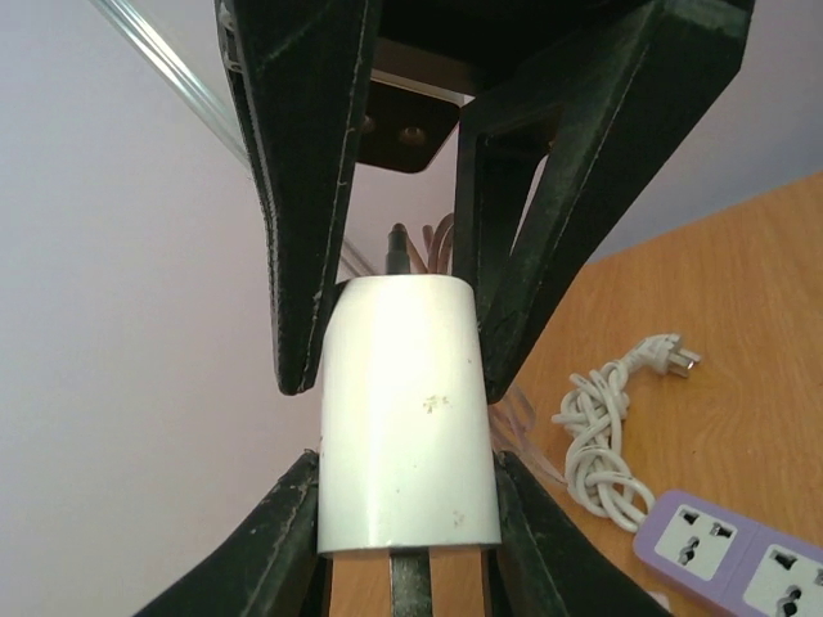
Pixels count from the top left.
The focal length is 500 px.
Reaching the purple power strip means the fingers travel 6.6in right, 6.3in down and 4.0in forward.
